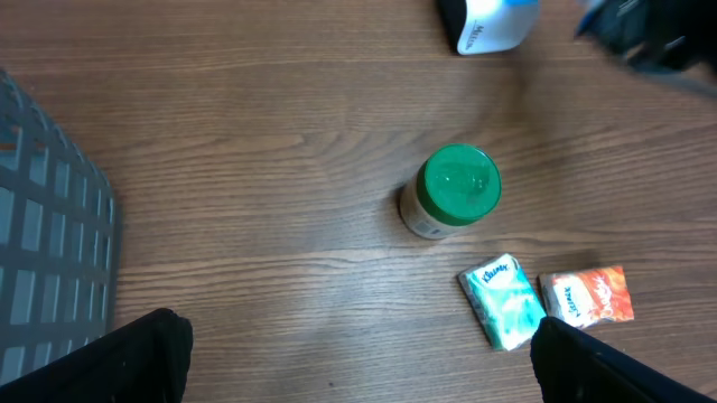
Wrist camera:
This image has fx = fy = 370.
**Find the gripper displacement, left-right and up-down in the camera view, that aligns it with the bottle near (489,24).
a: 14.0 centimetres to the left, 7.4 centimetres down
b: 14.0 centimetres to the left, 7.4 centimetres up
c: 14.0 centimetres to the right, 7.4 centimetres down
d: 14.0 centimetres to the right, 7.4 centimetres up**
d

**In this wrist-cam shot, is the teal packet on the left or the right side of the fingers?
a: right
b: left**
a

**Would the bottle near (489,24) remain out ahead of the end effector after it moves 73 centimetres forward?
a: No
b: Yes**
a

